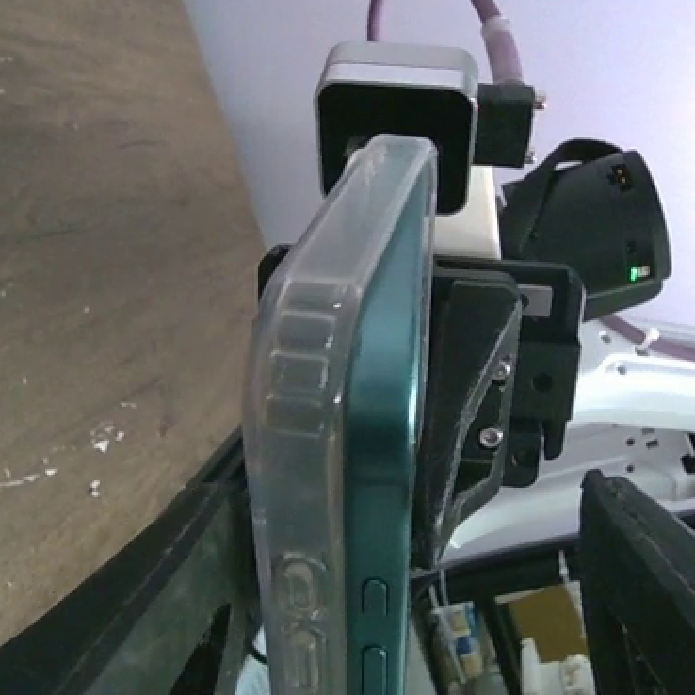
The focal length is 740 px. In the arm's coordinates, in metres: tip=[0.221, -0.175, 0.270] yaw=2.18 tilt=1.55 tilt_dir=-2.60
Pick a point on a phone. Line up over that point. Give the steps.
Phone: pixel (355, 437)
Going straight down, the gripper lands: left of the image
Gap right in the image ≈ -0.022 m, after correcting for the viewing angle (in raw pixels, the point is right of the landing spot)
Gap up in the image ≈ -0.008 m
Image right, in the arm's axes = (cos(yaw), sin(yaw)) = (cos(2.18), sin(2.18)) = (-0.572, 0.820)
Image up, in the arm's axes = (-sin(yaw), cos(yaw)) = (-0.820, -0.572)
Move = gap right × image right + gap up × image up = -0.022 × (-0.572, 0.820) + (-0.008) × (-0.820, -0.572) = (0.019, -0.013) m
Target = tip + move = (0.221, -0.175) + (0.019, -0.013) = (0.240, -0.188) m
Distance to move = √(0.019² + (-0.013)²) = 0.023 m
Lined up before the move (within 0.02 m)? 0.023 ≥ 0.02, so no
